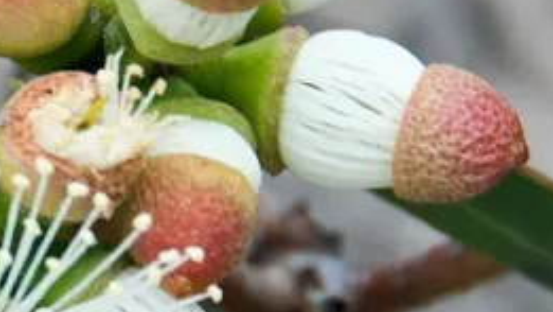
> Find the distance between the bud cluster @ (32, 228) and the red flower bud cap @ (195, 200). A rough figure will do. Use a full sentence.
The estimated distance from the red flower bud cap @ (195, 200) to the bud cluster @ (32, 228) is 10 mm.
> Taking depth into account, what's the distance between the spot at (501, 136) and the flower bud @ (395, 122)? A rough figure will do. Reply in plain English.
Straight-line distance, the spot at (501, 136) to the flower bud @ (395, 122): 6 mm.
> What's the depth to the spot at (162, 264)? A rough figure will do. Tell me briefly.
The spot at (162, 264) sits 153 mm from the camera.
